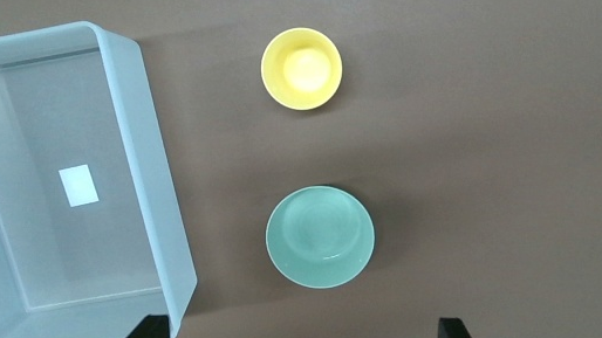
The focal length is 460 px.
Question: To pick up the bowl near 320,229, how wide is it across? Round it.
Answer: 13 cm.

